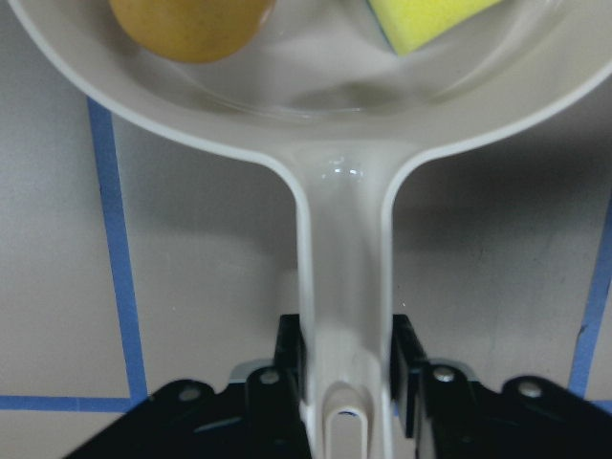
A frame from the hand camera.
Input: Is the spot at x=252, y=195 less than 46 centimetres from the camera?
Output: yep
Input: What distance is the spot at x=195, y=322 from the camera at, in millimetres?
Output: 227 millimetres
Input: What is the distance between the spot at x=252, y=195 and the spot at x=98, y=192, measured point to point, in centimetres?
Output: 7.2 centimetres
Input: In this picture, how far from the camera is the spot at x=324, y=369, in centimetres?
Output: 16.2 centimetres
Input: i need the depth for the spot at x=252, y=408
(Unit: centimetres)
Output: 9.7 centimetres
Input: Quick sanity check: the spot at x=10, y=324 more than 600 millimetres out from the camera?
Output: nope
